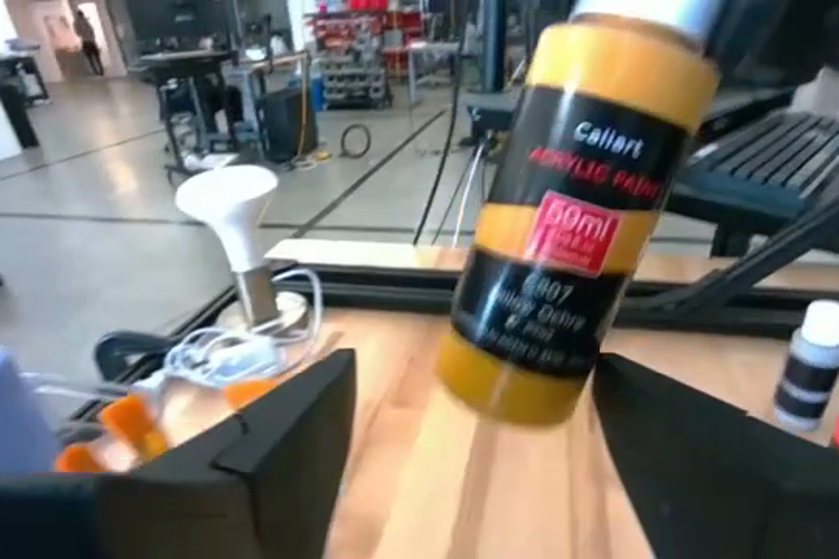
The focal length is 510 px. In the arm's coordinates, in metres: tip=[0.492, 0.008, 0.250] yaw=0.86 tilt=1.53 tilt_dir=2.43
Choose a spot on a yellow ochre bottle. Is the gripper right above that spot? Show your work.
Yellow ochre bottle: at (623, 78)
Where the gripper would land: (476, 371)
Offset right in the image ≈ 0.023 m
Offset up in the image ≈ -0.005 m (measured parallel to the ground, though from here the point appears above the landing spot)
Image right, in the arm's axes = (cos(yaw), sin(yaw)) = (cos(0.86), sin(0.86)) = (0.652, 0.758)
Image up, in the arm's axes = (-sin(yaw), cos(yaw)) = (-0.758, 0.652)
Move = offset right × image right + offset up × image up = 0.023 × (0.652, 0.758) + (-0.005) × (-0.758, 0.652) = (0.019, 0.014) m
Target = tip + move = (0.492, 0.008) + (0.019, 0.014) = (0.511, 0.022) m
Length of the move = √(0.019² + 0.014²) = 0.024 m
Lined up (within 0.02 m)? 0.024 ≥ 0.02, so no
